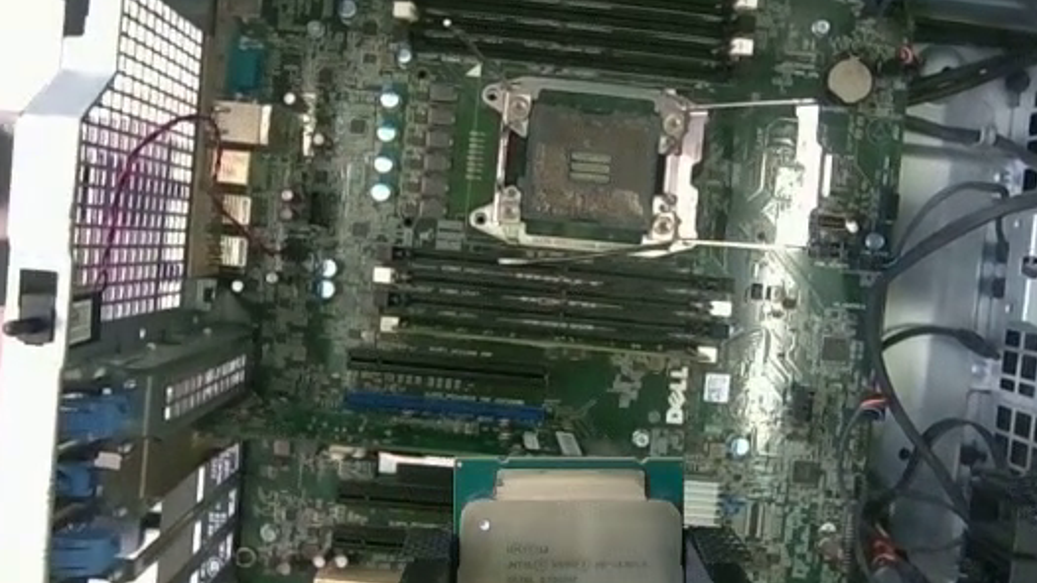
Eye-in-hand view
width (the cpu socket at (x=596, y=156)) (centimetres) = 9
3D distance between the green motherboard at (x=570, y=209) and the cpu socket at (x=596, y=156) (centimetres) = 3
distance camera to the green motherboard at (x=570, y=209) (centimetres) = 36
